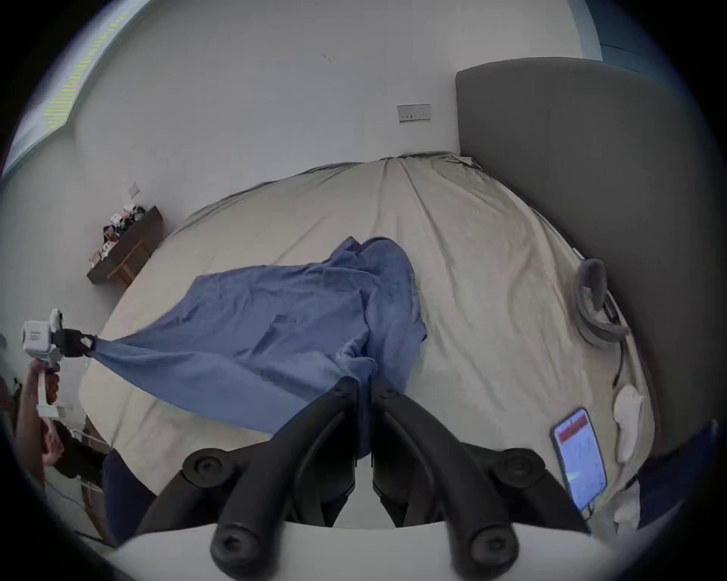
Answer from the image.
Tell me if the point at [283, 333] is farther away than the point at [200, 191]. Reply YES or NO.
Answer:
NO
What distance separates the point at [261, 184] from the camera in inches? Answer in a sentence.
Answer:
By my estimate, the point at [261, 184] is 47.0 inches from the camera.
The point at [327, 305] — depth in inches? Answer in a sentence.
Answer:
Measured from the camera, the point at [327, 305] is 14.5 inches away.
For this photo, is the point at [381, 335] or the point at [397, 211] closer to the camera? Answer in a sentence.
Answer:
Checking the point at [381, 335] against the point at [397, 211], the one with less depth is the point at [381, 335].
